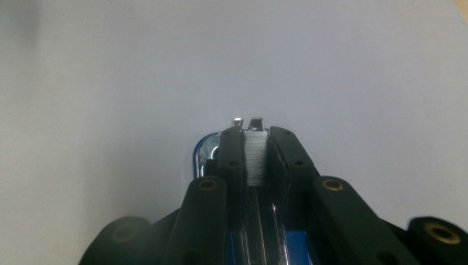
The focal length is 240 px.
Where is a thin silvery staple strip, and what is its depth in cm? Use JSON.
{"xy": [254, 158], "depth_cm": 9.5}
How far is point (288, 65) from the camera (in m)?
0.18
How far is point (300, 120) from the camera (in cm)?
16.1
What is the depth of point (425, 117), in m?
0.17
